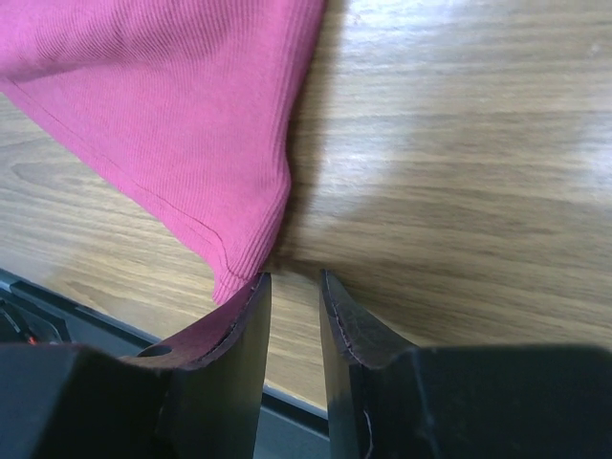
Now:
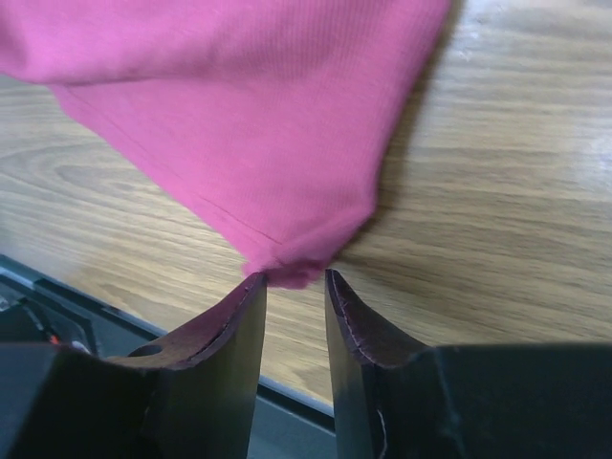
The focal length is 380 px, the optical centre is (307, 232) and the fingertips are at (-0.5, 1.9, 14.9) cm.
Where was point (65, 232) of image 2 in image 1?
[30, 232]
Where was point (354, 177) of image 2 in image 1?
[267, 154]
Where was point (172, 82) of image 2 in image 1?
[96, 69]
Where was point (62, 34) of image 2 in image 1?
out of view
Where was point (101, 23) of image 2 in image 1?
[18, 10]
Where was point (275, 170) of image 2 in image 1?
[201, 153]
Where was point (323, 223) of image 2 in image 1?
[249, 204]
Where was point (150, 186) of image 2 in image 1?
[96, 179]
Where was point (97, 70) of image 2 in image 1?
[18, 59]
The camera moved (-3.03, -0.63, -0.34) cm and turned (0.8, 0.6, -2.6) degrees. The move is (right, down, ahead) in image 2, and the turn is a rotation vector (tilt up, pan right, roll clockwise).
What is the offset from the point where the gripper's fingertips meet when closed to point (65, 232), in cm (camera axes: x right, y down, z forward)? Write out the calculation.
In image 1: (30, 232)
Lens distortion: small
Without the rotation = (30, 232) rotated by (-0.8, -0.6, 2.6) degrees = (24, 225)
Disparity in x = 24 - 65 = -41 px
Pixels from centre = 24 - 307 = -283 px
Depth = (focal length × move right - pixels from centre × move ahead) / disparity = (380 × (-3.03) - (-283) × (-0.34)) / (-41) = (-1151.4 - 96.22) / (-41) = -1247.62 / (-41) = 30.4 cm
Right of the camera ≈ -19.6 cm
Down from the camera ≈ 0.1 cm
Offset = (right, down, depth) - fingertips = (-19.6, 0.1, 30.4) - (-0.5, 1.9, 14.9) = (-19.1, -1.8, 15.5) cm
Between the fingers? no
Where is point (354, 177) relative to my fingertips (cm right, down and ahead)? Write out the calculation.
In image 1: (267, 154)
Lens distortion: small
Without the rotation = (267, 154) rotated by (-0.8, -0.6, 2.6) degrees = (267, 158)
Disparity in x = 267 - 354 = -87 px
Pixels from centre = 267 - 307 = -40 px
Depth = (focal length × move right - pixels from centre × move ahead) / disparity = (380 × (-3.03) - (-40) × (-0.34)) / (-87) = (-1151.4 - 13.6) / (-87) = -1165 / (-87) = 13.4 cm
Right of the camera = (x - centre x) × depth / focal length = (354 - 307) × 13.4 / 380 = 1.7 cm
Down from the camera = (y - centre y) × depth / focal length = (177 - 232) × 13.4 / 380 = -1.9 cm
Offset = (right, down, depth) - fingertips = (1.7, -1.9, 13.4) - (-0.5, 1.9, 14.9) = (2.2, -3.8, -1.5) cm
Between the fingers? no
